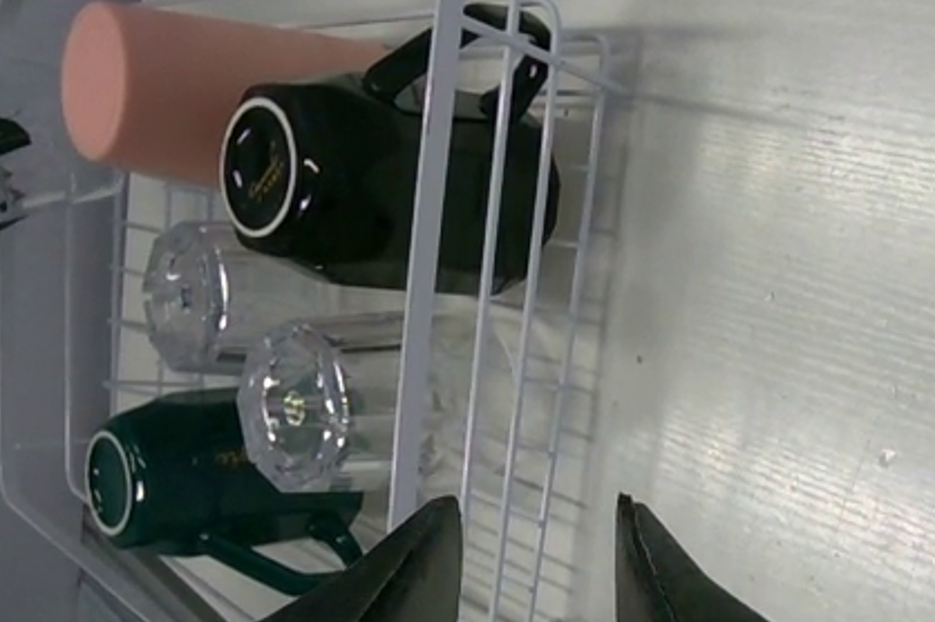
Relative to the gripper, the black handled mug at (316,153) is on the left.
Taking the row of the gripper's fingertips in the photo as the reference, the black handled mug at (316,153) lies above it.
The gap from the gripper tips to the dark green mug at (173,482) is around 286 mm.
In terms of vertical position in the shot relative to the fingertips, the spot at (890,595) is further down.
